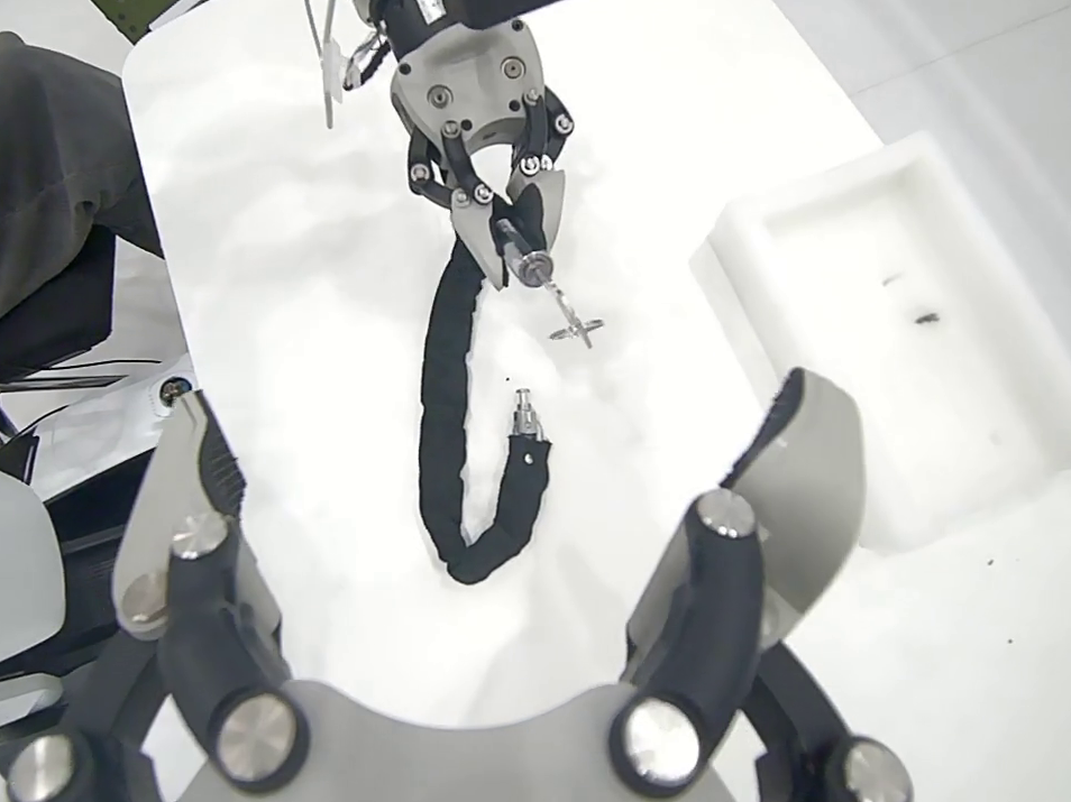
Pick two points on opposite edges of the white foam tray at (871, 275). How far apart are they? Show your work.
Physical span ≈ 26.1 cm
Opposite edges: (802, 181), (991, 510)
Span in the image = √((991 - 802)² + (510 - 181)²) = 379 px
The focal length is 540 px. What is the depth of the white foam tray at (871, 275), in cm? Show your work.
Distance = focal length × physical span / span in the image = 540 × 26.1 / 379 = 37.2 cm
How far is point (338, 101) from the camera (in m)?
0.504
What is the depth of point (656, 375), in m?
0.413
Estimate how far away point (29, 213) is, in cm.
56.9
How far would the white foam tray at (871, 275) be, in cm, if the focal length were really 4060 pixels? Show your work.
Distance = focal length × physical span / span in the image = 4060 × 26.1 / 379 = 279.6 cm
